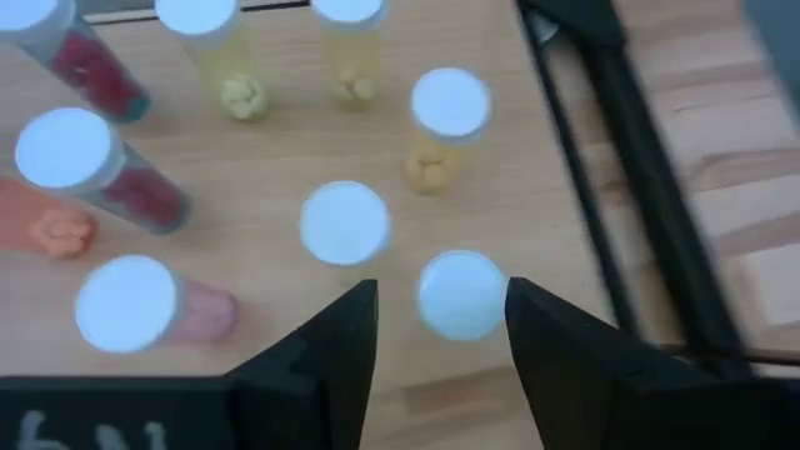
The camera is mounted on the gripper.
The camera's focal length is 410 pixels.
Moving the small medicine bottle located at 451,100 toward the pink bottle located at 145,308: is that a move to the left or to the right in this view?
Left.
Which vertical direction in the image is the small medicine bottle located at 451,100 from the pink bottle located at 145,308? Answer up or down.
Up.
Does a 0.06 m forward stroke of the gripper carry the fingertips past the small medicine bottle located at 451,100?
Yes.
